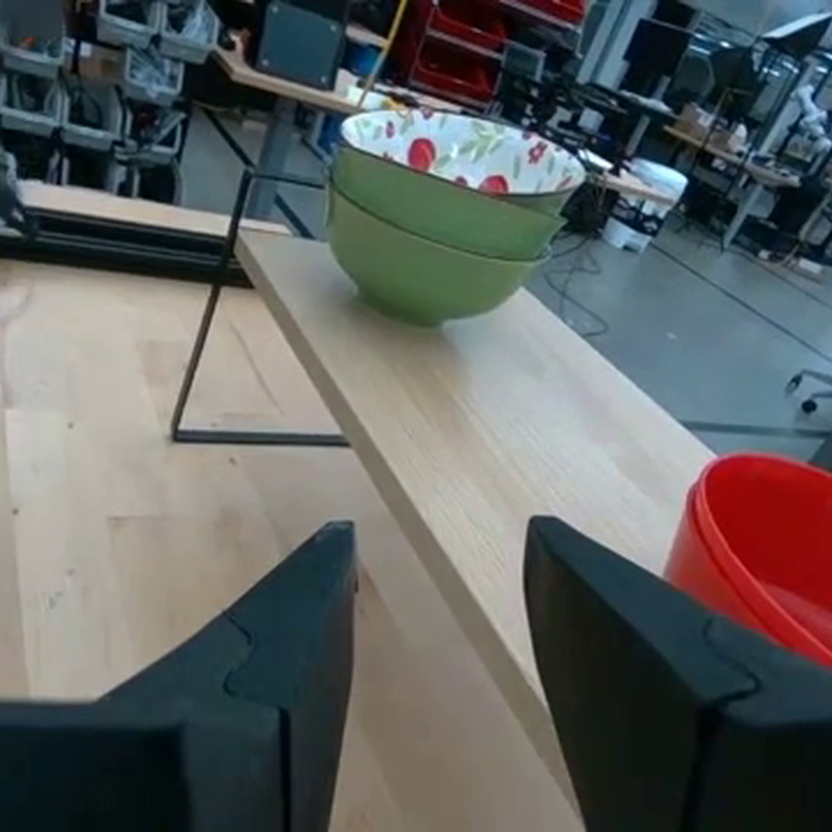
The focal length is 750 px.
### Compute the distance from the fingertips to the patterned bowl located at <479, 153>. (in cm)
Something like 32.2 cm.

